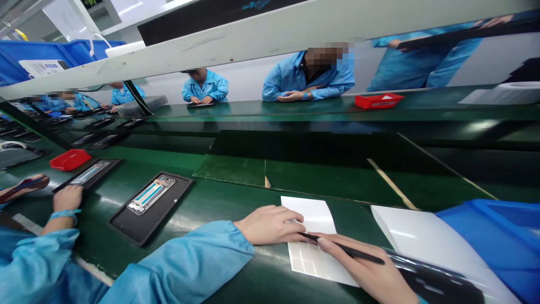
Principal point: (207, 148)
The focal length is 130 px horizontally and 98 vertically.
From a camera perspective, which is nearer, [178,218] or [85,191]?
[178,218]

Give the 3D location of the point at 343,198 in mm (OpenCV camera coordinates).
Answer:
(349, 169, 342)

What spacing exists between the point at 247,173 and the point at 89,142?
3.695 feet

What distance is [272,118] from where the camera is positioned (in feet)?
3.83

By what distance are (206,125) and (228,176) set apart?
1.22 m

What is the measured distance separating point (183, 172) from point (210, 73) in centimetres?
124.4

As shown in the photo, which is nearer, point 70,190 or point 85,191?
point 70,190

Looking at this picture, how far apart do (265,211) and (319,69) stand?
1.18 meters

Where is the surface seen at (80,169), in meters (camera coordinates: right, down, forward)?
(-0.637, 0.137, 0.668)

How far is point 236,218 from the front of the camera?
0.35m

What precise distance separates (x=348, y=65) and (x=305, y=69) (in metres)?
0.23

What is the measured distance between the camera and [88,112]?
70.78 inches

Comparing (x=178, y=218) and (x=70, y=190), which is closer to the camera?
(x=178, y=218)

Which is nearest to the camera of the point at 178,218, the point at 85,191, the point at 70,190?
the point at 178,218

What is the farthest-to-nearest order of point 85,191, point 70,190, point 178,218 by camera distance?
point 85,191
point 70,190
point 178,218

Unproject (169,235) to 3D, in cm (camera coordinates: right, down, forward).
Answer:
(-9.8, 29.8, 34.6)

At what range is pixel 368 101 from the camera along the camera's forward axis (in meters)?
0.70

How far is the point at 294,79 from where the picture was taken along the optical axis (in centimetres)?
88.8

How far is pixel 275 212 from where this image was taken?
285 mm

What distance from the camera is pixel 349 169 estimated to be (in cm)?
41.5

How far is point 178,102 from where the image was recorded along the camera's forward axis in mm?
1610

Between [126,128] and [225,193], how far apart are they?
1.08 m

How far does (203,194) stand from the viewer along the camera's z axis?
1.394 feet
